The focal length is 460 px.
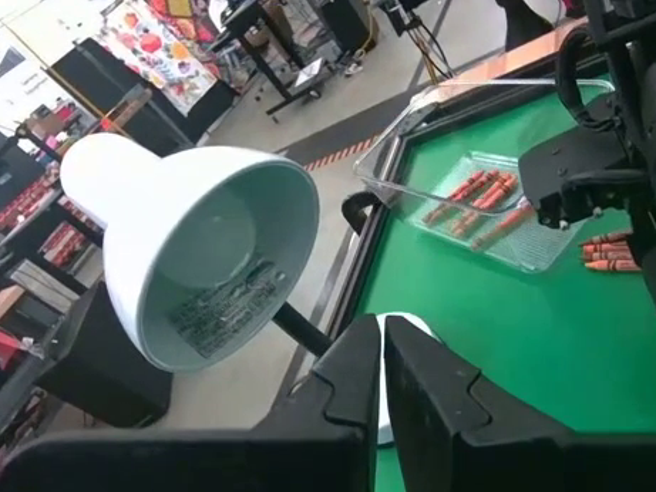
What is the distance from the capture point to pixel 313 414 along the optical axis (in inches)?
2.39

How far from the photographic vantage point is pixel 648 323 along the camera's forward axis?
0.320 meters

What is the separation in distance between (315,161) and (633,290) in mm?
2963

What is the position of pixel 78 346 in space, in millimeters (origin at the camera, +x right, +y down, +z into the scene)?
(-1106, 446, 2054)

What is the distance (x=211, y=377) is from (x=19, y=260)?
5.167ft

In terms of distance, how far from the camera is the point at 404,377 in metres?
0.081

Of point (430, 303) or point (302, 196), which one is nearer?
point (302, 196)

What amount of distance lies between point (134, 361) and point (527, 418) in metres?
2.498

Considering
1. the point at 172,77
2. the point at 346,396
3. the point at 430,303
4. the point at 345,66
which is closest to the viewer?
the point at 346,396

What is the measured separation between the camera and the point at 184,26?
4.926 m

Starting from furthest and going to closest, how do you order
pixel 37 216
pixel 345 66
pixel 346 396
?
1. pixel 345 66
2. pixel 37 216
3. pixel 346 396

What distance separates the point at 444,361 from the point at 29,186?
3393 millimetres

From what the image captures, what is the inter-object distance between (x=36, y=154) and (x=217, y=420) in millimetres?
2174

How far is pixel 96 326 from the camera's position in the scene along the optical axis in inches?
87.59

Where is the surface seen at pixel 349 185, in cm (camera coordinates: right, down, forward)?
(12.4, -34.8, 267.3)

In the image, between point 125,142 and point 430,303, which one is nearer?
point 125,142

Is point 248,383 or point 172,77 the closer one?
point 248,383

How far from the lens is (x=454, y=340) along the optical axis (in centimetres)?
41.8

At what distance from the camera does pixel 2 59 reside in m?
4.471

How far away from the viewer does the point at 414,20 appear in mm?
1020

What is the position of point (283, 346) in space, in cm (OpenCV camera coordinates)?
(-19.3, 44.3, 203.0)

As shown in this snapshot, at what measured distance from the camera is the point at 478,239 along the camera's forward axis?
18.35 inches

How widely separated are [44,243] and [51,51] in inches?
94.22
